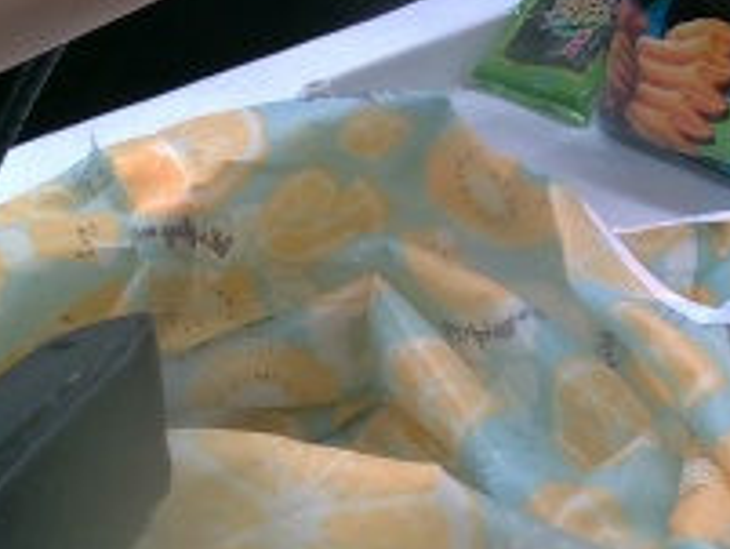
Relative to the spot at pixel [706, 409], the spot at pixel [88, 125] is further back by 0.45 meters.
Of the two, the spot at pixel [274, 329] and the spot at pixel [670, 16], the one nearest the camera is the spot at pixel [274, 329].
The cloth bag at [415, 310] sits 0.24 meters from the camera.
